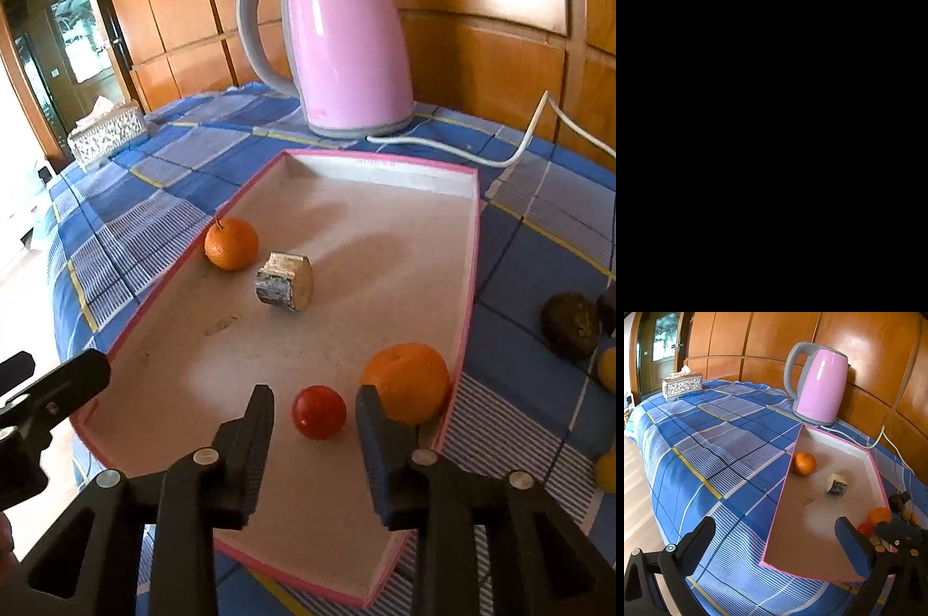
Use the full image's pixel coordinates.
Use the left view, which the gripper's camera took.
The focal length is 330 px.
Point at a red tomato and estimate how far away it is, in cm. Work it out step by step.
Position in the image: (320, 412)
Edge pixels: (291, 413), (347, 413)
Span in the image = 347 - 291 = 56 px
Physical span: about 2.5 cm
Depth = focal length * physical span / span in the image = 330 * 2.5 / 56 = 14.7 cm
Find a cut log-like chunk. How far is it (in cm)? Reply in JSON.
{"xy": [285, 282], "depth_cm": 18.1}
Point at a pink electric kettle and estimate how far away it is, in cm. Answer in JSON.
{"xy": [349, 41], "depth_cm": 26.4}
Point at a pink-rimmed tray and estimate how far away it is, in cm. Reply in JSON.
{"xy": [464, 307], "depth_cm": 16.2}
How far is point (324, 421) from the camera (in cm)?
13.8
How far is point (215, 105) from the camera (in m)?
0.606
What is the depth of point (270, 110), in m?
0.486
